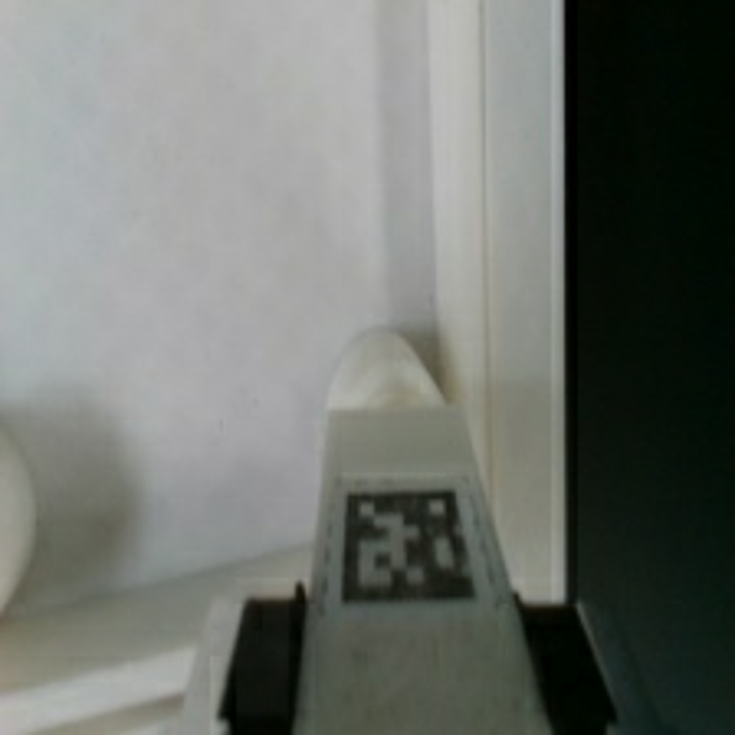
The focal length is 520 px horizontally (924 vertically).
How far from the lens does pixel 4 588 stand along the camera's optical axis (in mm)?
132

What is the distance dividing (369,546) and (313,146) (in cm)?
8.4

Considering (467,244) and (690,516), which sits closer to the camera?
(467,244)

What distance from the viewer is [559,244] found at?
0.13 meters

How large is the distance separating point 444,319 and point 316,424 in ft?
0.14

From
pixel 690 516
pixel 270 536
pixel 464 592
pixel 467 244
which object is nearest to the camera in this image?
pixel 464 592

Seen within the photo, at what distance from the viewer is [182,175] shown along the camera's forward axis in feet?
0.46

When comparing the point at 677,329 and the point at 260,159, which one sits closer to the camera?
the point at 260,159

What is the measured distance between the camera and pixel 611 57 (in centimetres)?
15.7

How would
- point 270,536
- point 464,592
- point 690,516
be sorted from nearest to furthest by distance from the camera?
point 464,592, point 270,536, point 690,516

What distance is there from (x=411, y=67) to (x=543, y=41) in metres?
0.04

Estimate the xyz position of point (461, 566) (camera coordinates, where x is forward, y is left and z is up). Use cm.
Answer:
(7.6, -1.3, -1.7)

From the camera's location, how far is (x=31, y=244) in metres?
0.14

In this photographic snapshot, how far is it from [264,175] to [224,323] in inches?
1.02

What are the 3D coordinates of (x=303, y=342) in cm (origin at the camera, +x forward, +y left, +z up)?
(15.0, 2.0, 0.3)

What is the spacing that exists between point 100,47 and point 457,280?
9.8cm

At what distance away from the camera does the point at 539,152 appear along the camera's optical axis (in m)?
0.13

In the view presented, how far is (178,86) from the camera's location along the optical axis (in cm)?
13.8

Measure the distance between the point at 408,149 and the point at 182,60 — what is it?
6.3 centimetres

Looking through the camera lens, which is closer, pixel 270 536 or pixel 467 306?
pixel 467 306

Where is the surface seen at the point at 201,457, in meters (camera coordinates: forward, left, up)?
(0.150, 0.049, -0.016)

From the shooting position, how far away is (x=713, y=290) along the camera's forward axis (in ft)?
0.56

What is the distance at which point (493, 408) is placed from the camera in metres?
0.14
